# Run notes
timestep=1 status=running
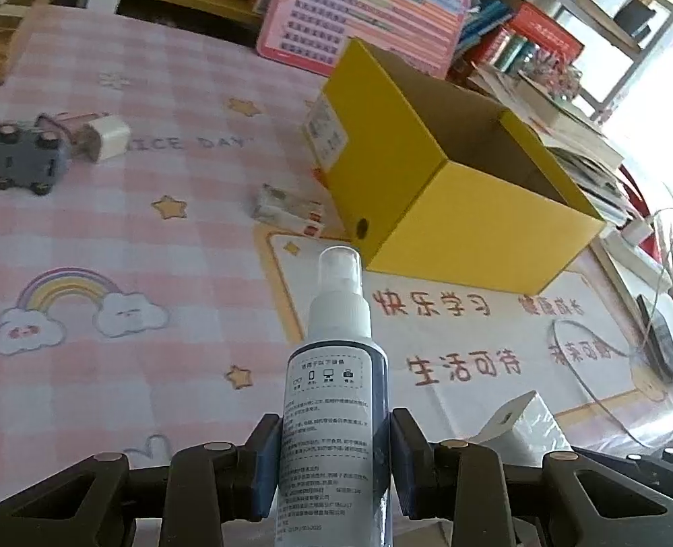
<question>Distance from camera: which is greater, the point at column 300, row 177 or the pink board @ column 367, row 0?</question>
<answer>pink board @ column 367, row 0</answer>
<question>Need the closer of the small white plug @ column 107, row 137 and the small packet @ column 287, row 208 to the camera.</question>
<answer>small white plug</answer>
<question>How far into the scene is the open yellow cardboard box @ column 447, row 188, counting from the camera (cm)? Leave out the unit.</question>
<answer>36.2</answer>
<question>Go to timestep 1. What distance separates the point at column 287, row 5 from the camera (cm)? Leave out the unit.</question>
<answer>61.3</answer>
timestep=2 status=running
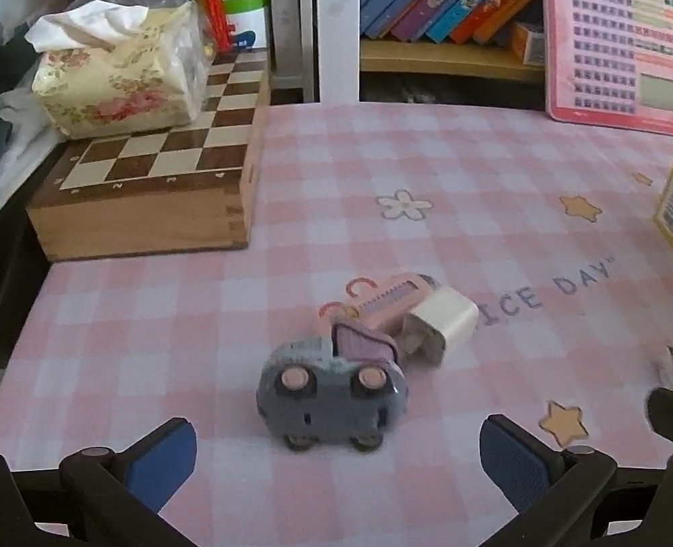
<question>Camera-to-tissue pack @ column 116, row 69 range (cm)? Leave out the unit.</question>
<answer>29.6</answer>
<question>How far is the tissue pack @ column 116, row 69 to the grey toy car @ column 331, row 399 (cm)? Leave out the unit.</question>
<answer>25.8</answer>
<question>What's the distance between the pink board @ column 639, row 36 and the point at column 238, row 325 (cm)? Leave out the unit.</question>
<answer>53.0</answer>
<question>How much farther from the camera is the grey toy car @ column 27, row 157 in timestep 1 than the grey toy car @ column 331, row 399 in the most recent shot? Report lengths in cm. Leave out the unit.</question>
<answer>8.7</answer>
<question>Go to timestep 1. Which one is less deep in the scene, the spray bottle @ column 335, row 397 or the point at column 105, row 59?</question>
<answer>spray bottle @ column 335, row 397</answer>
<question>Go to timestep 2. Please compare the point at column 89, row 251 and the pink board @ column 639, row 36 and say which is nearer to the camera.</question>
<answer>point at column 89, row 251</answer>
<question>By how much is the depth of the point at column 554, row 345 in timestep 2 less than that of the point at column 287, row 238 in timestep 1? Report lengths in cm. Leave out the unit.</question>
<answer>13.7</answer>
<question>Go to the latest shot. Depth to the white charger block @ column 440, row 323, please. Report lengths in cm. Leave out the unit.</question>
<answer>23.5</answer>
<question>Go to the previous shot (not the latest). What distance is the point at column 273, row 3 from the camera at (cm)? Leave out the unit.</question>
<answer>60.5</answer>
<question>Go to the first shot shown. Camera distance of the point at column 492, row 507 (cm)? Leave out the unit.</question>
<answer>7.4</answer>
